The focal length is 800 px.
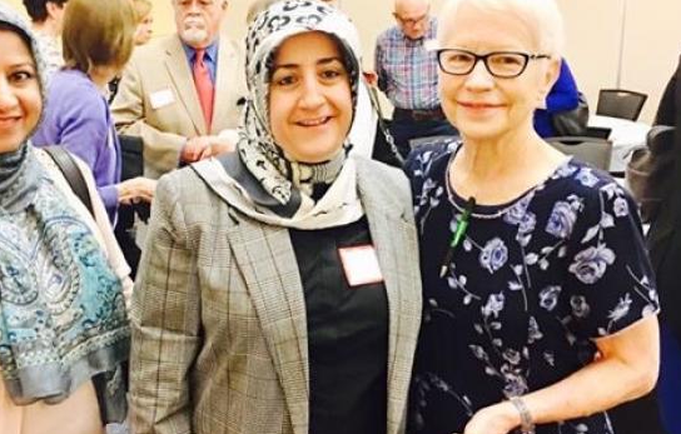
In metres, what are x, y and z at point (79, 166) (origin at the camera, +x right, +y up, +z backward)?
(-0.49, 0.09, -1.46)

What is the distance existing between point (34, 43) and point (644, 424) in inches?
110

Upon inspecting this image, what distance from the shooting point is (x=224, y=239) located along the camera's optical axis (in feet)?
3.94

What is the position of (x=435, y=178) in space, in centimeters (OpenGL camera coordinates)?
(16, 7, -139)

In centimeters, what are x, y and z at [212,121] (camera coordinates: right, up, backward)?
(-49, 36, -302)

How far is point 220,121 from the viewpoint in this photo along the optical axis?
301 cm

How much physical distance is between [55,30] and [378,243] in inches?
112

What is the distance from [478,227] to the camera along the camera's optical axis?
1268mm

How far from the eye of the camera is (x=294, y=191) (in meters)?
1.26

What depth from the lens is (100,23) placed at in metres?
2.43

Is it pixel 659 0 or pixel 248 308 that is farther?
pixel 659 0

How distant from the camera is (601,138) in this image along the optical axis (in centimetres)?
406

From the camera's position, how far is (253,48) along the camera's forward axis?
126cm

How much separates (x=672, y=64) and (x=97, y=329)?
6277 mm

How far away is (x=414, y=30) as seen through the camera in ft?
18.3

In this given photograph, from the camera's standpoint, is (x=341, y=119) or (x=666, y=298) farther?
(x=666, y=298)

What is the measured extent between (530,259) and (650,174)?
3.24 ft

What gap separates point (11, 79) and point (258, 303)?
1.71 ft

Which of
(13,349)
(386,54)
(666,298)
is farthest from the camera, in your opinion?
(386,54)

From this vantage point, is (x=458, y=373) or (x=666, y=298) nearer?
(x=458, y=373)

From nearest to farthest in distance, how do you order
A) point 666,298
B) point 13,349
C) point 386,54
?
point 13,349 → point 666,298 → point 386,54

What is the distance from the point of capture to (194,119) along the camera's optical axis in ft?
9.75

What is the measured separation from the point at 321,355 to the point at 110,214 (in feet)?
4.39
